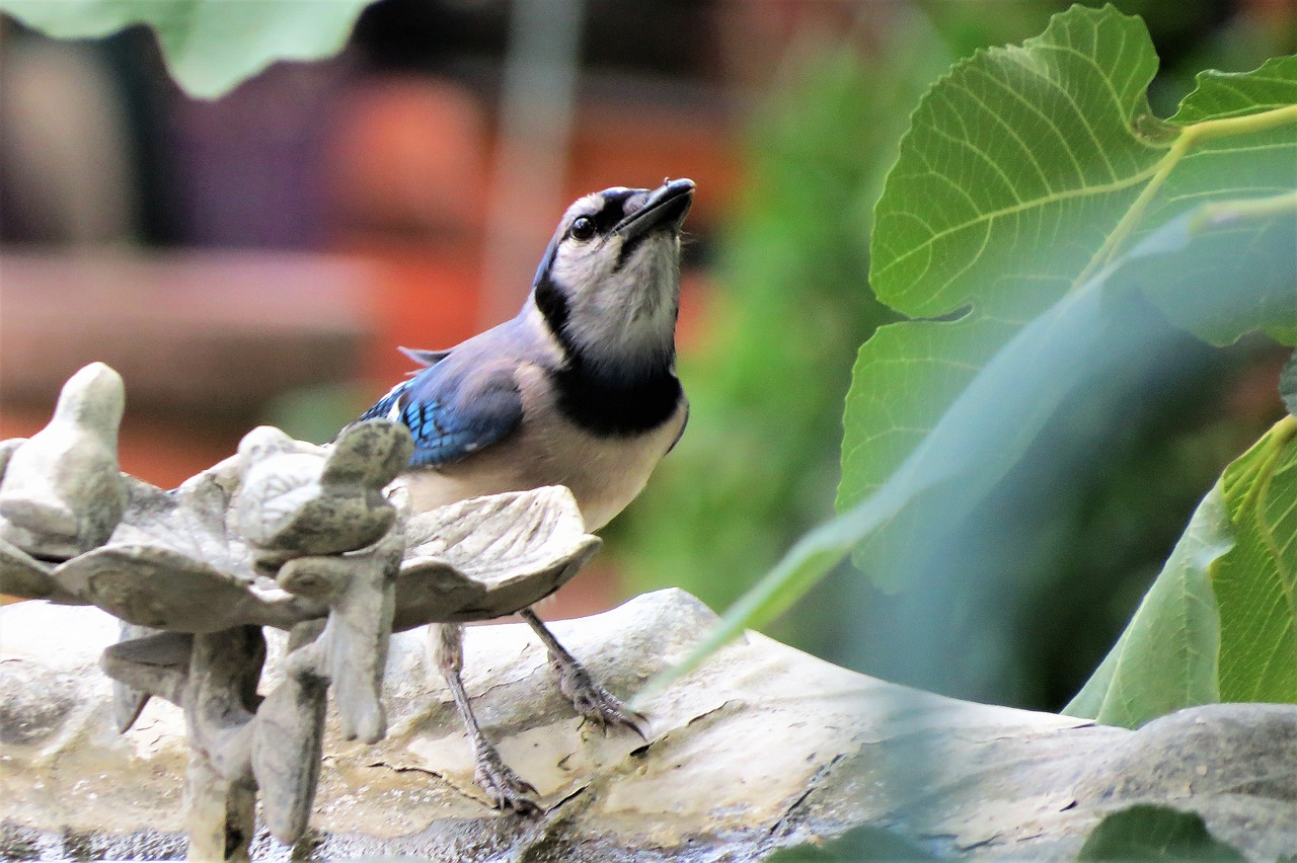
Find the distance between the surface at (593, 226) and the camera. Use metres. 0.668
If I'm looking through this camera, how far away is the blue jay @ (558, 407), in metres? 0.640
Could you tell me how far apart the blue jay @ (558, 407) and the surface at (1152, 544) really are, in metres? 0.232
